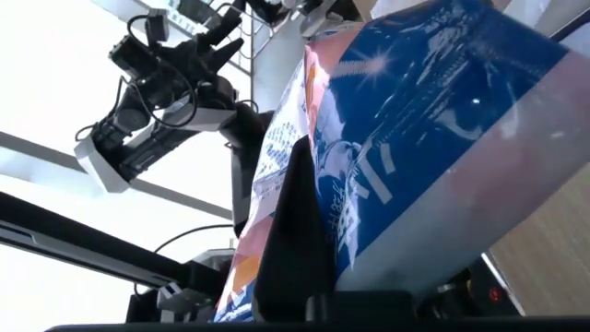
Is the point at (119, 269) in excess of 30 in from the lens?
Answer:
no
camera to the point at (191, 84) distance pls
In inches, please. Tell me briefly.
Answer:
About 20.9 in.
distance camera the point at (75, 209)
In inches, please. Tell me briefly.
Answer:
64.2 in, roughly.
Which one is closer up, the point at (512, 243) or the point at (287, 226)? Tell me briefly.
Answer:
Looks like the point at (287, 226).
